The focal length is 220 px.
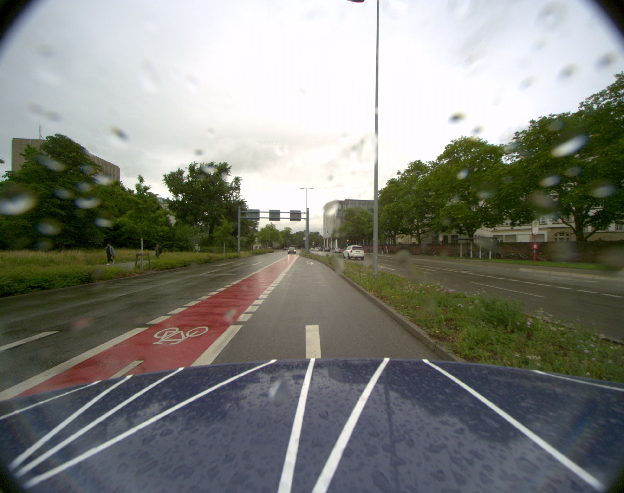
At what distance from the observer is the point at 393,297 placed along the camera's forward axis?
6204 millimetres

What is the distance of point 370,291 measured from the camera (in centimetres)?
727

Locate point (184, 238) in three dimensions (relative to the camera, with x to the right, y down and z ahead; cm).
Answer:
(-1955, -152, 3316)

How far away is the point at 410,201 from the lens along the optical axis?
3685 centimetres

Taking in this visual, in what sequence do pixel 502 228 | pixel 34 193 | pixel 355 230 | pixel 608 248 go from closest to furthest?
pixel 34 193
pixel 608 248
pixel 502 228
pixel 355 230

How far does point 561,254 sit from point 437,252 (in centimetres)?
1530

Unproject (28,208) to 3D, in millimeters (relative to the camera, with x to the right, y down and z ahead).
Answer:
(-22544, -3194, 17332)

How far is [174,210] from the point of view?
1528 inches

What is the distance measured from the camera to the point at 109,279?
419 inches

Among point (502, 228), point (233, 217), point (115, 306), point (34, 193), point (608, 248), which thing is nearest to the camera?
point (115, 306)

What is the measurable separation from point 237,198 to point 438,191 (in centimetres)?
3570

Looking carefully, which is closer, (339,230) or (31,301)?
(31,301)

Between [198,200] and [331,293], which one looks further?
[198,200]

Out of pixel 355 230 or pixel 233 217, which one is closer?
pixel 233 217

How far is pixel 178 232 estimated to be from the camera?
32.8 m

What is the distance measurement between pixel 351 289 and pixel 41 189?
25.9m

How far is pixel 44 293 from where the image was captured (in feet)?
26.7

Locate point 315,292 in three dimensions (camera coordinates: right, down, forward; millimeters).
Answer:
(67, 1598, 8014)

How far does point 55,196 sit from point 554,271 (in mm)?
38742

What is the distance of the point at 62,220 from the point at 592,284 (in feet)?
118

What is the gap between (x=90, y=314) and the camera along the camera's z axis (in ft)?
19.1

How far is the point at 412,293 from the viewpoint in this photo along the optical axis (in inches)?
236

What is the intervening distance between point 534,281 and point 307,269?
12977 mm
